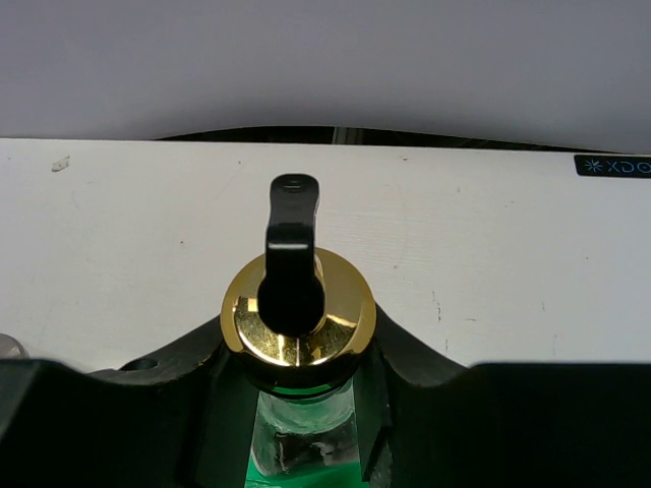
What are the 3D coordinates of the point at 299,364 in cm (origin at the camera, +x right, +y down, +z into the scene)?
(-0.6, 2.6, 9.0)

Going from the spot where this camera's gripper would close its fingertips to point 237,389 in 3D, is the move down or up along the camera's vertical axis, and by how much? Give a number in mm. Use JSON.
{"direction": "down", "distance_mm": 18}

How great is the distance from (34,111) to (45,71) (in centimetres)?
9.0

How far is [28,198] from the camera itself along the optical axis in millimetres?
568

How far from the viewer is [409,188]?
0.50 meters

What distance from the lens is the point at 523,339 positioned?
0.39 meters

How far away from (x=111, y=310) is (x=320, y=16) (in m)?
0.41

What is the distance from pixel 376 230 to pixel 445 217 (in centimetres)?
8.2

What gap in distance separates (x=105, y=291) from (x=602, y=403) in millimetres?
533

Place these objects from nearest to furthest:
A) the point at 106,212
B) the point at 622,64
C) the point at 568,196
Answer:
the point at 622,64, the point at 568,196, the point at 106,212

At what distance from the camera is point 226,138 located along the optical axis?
0.62m

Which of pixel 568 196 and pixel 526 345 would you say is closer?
pixel 526 345

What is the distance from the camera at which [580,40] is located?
39.6 centimetres

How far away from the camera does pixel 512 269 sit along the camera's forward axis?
0.43 metres

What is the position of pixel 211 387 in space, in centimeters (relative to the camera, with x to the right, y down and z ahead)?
(-2.2, 2.6, 7.4)

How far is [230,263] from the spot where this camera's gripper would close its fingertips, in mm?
344

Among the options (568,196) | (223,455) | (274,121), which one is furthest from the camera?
(274,121)

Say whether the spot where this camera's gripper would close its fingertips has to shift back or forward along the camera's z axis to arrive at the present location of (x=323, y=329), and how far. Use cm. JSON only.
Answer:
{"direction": "back", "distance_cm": 5.5}

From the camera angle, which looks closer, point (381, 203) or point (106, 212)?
point (381, 203)

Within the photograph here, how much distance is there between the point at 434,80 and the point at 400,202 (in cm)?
15.1

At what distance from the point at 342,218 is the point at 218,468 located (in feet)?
1.38

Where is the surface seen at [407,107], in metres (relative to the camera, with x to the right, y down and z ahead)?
(0.107, -0.187, 0.520)

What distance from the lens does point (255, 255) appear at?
0.48 meters

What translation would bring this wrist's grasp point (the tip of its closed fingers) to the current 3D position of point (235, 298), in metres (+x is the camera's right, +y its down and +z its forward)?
(-0.016, -0.004, -0.050)

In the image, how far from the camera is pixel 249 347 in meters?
0.09

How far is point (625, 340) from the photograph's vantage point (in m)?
0.38

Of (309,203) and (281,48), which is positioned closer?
(309,203)
